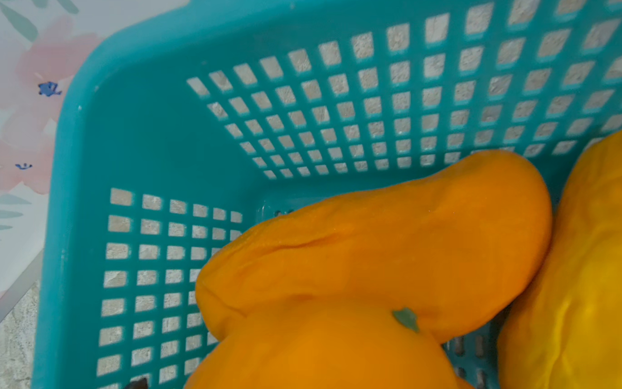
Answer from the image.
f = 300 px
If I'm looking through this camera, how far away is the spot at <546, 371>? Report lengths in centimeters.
10.4
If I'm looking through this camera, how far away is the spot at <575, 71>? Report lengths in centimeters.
10.5
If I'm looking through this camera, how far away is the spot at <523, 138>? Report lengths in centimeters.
13.5
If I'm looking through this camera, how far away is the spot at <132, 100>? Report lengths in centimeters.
11.8
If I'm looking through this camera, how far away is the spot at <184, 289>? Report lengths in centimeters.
14.5
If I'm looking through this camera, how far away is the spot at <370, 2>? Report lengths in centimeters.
8.7
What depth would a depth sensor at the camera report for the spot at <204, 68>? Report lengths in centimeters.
11.0
